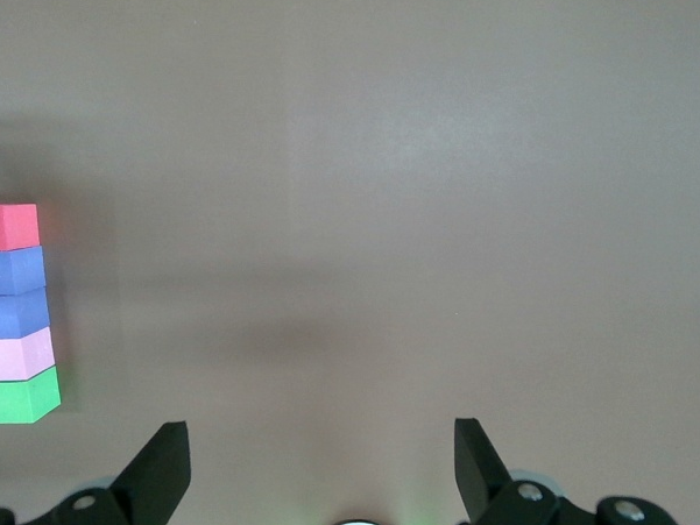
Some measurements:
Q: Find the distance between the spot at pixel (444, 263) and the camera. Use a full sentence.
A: The z-distance from the camera to the spot at pixel (444, 263) is 64.3 cm.
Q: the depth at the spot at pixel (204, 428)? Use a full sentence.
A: The estimated depth of the spot at pixel (204, 428) from the camera is 68.9 cm.
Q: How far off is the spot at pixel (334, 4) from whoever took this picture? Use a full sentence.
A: The spot at pixel (334, 4) lies at roughly 59.2 cm from the camera.
